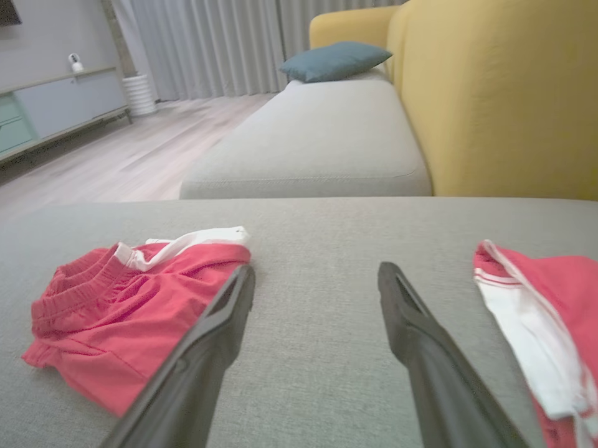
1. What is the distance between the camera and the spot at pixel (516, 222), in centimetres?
35.0
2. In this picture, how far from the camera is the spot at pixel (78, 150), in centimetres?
243.2
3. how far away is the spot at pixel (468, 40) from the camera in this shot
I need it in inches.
18.6
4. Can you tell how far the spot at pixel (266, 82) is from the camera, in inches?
143.6
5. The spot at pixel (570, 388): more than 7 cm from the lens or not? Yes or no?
Yes.
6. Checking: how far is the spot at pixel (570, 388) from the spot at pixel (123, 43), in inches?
153.4
